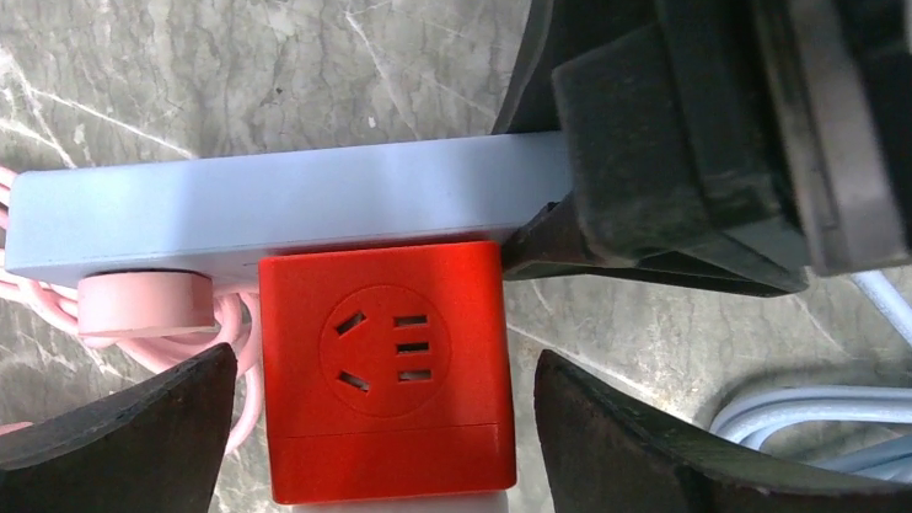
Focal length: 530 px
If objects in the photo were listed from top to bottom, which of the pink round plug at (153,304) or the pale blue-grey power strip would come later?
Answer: the pink round plug
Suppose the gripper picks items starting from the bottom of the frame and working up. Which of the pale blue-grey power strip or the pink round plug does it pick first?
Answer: the pink round plug
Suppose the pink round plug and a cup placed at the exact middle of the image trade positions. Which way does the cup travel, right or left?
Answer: left
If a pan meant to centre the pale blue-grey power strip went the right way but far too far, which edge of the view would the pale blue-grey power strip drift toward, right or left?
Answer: right
